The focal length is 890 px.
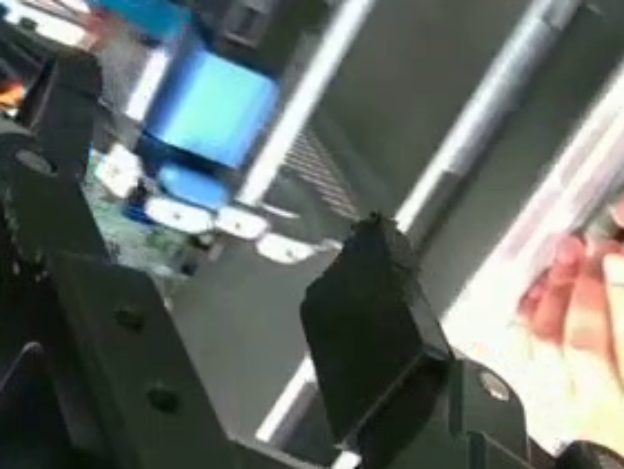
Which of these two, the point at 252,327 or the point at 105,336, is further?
the point at 252,327

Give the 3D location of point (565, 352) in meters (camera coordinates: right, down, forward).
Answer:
(0.129, 0.061, 0.485)

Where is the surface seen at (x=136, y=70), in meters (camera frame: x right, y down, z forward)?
(-0.048, -0.045, 0.239)

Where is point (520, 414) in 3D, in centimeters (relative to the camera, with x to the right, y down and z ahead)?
(2.7, 2.4, 12.2)

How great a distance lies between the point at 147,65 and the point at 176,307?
21.2 cm

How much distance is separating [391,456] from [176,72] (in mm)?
138

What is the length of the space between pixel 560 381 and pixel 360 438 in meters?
0.394

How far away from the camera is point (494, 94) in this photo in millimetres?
237

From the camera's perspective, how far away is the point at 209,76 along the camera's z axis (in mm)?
223

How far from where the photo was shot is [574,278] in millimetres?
484

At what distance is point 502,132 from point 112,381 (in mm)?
180

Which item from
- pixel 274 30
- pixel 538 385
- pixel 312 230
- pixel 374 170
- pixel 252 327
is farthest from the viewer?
pixel 538 385

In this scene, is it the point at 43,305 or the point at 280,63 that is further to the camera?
the point at 280,63

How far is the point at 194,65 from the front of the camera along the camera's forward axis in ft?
0.727

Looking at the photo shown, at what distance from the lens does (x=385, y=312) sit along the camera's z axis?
13.8 centimetres

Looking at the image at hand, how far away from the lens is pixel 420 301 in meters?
0.141

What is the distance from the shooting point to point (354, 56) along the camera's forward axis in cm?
35.2

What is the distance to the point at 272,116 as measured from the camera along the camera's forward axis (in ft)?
0.782

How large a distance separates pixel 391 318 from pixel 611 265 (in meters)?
0.348

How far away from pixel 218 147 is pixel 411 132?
0.284ft

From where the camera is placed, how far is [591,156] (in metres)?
0.480

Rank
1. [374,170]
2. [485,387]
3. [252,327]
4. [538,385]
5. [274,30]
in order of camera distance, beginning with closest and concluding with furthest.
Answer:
[485,387] < [274,30] < [374,170] < [252,327] < [538,385]

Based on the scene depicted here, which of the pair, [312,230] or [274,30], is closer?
[274,30]
